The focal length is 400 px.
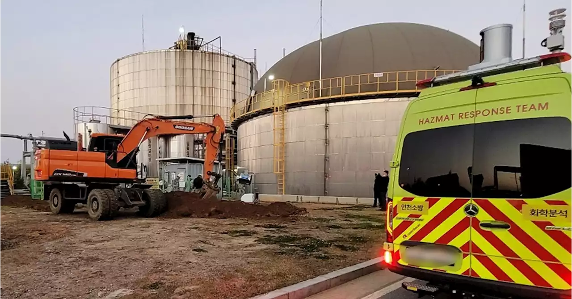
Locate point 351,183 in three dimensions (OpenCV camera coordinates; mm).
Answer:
(3501, 1828, 20984)

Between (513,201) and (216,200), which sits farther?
(216,200)

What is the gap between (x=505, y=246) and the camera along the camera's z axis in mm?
3660

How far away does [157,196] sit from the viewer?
14.4 m

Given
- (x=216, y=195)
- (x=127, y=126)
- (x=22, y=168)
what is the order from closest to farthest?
(x=216, y=195) < (x=22, y=168) < (x=127, y=126)

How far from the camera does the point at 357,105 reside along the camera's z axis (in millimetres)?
21344

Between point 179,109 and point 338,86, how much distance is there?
1974 cm

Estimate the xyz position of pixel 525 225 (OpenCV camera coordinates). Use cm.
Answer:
(214, 68, 354)

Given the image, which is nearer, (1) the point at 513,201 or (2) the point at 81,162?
(1) the point at 513,201

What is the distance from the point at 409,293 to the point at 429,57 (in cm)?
2007

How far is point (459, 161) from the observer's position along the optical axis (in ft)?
13.3

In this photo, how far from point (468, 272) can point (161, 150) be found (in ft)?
101

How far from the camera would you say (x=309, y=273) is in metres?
6.18

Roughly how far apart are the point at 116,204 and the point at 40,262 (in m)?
6.47

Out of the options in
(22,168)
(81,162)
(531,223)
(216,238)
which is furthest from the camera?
(22,168)

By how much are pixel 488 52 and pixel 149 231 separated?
30.2ft

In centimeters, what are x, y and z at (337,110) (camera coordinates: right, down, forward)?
(285, -217, 2183)

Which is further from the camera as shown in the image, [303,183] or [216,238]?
[303,183]

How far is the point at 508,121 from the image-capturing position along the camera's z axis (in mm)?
3781

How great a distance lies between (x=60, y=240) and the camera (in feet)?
30.2

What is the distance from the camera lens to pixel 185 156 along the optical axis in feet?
100

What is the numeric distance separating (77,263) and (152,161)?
2704 cm

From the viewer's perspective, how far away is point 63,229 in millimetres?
11016
